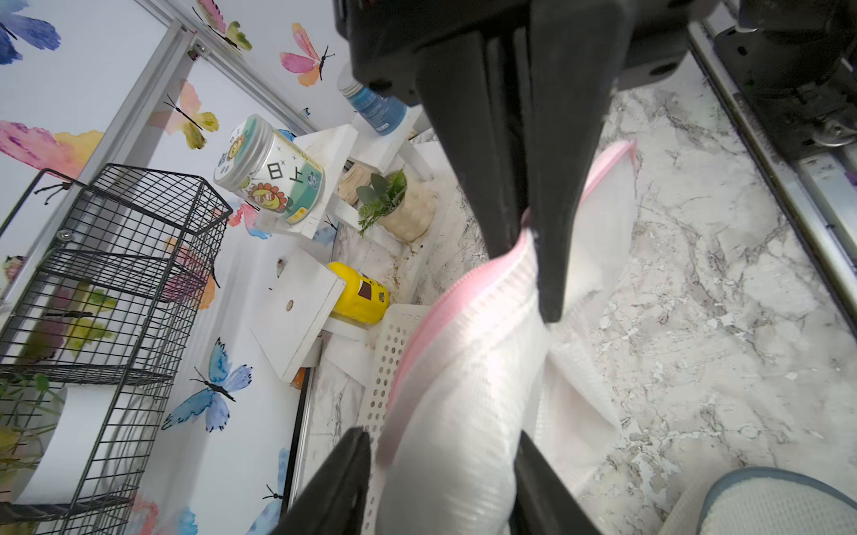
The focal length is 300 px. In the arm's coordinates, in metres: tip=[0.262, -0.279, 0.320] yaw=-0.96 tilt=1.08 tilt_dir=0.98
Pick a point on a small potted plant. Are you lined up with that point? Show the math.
Small potted plant: at (400, 207)
Where the gripper would land if it went straight down: (433, 442)
Offset right in the image ≈ -0.202 m
Offset up in the image ≈ 0.326 m
Image right, in the arm's axes = (cos(yaw), sin(yaw)) = (cos(-0.96), sin(-0.96)) = (0.574, -0.819)
Image up, in the arm's axes = (-sin(yaw), cos(yaw)) = (0.819, 0.574)
Move = offset right · image right + offset up · image up = -0.202 · (0.574, -0.819) + 0.326 · (0.819, 0.574) = (0.151, 0.353) m
New position = tip + move = (0.262, -0.279) + (0.151, 0.353) = (0.413, 0.074) m
Distance to move = √(0.151² + 0.353²) = 0.384 m
Lined up (within 0.02 m)? 0.384 ≥ 0.02, so no
